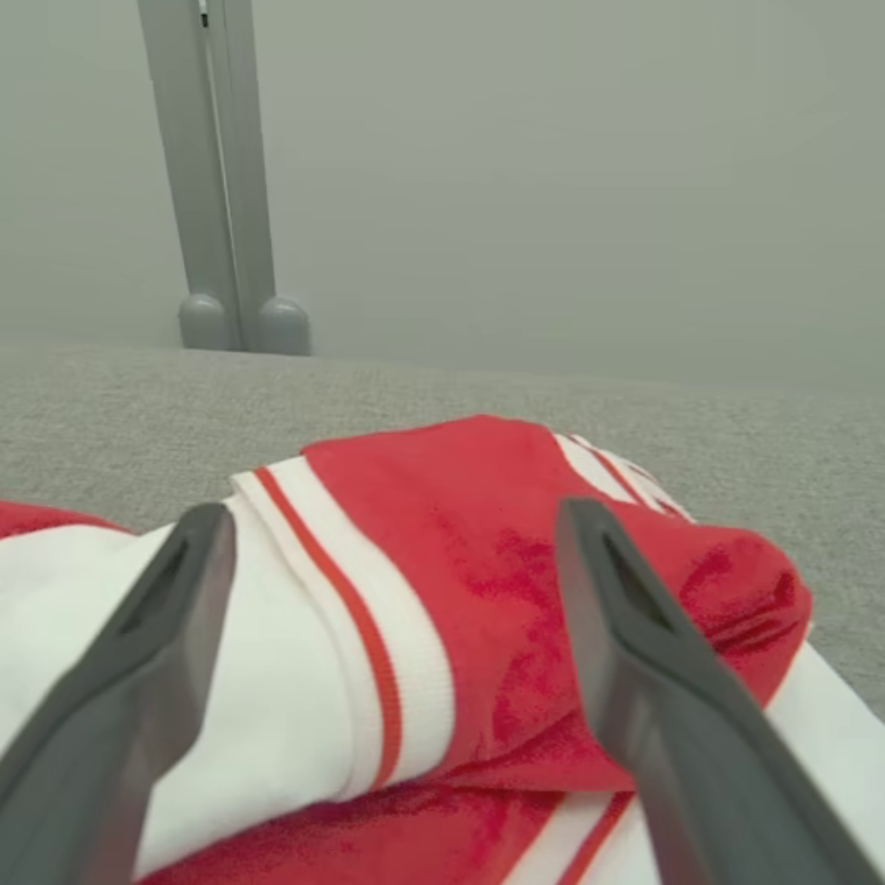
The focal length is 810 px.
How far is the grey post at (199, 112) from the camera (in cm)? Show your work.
Physical size ≈ 7.4 cm
Edges: (157, 119), (260, 104)
Size in the image = √((260 − 157)² + (119 − 104)²) = 104 px
Distance from the camera = focal length × physical size / size in the image = 810 × 7.4 / 104 = 57.6 cm
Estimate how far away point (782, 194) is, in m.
0.530
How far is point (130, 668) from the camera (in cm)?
7.9
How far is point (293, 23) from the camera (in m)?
0.516
